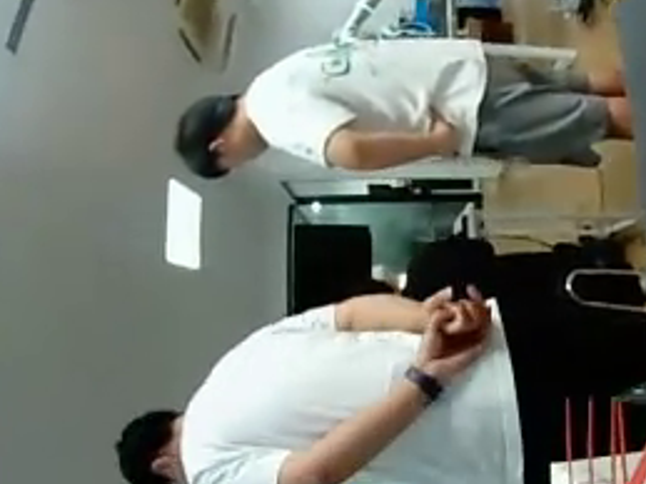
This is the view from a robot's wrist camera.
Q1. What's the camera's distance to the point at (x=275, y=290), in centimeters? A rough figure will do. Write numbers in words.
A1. Five hundred sixty-three centimetres.

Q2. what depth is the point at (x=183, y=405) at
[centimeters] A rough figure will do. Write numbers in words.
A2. Three hundred sixty-two centimetres.

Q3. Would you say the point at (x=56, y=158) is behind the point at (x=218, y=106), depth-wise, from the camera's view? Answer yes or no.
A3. Yes.

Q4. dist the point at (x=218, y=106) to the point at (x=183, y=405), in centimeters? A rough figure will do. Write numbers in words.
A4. Two hundred seventy-two centimetres.

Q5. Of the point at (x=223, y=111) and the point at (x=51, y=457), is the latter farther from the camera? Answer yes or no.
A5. Yes.

